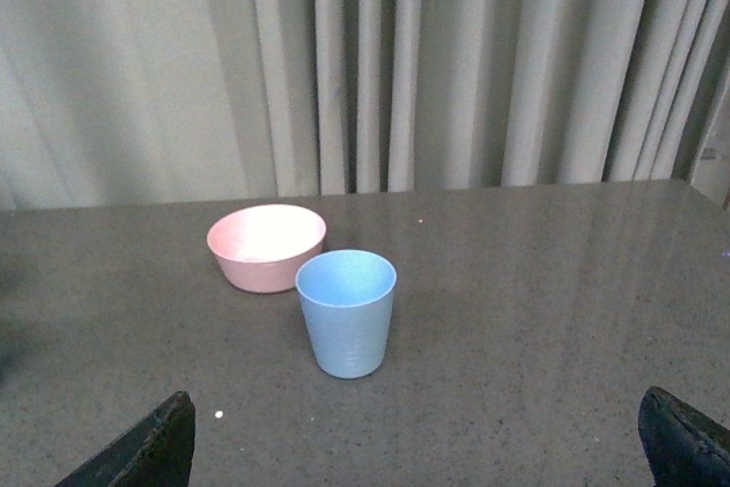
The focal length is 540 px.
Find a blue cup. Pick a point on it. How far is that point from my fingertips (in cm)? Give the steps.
Where the fingertips would meet: pixel (413, 404), depth ≈ 10.0 cm
Blue cup: pixel (346, 313), depth ≈ 38.3 cm
Ahead = object depth - fingertip depth = 38.3 - 10.0 = 28.3 cm
Right of the fingertips ≈ -2.5 cm
Down from the fingertips ≈ -0.2 cm
Distance = √(ahead² + right² + down²) = √(28.3² + (-2.5)² + (-0.2)²) = 28.4 cm
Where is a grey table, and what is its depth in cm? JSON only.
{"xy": [546, 305], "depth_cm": 51.2}
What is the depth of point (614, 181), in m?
0.750
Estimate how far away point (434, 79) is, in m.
0.662
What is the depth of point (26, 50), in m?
0.607
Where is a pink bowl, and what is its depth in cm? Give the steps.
Location: (265, 245)
Edge pixels: (210, 248), (322, 248)
Span in the image = 322 - 210 = 112 px
True span ≈ 11.3 cm
Distance from the camera = focal length · true span / span in the image = 540 · 11.3 / 112 = 54.5 cm
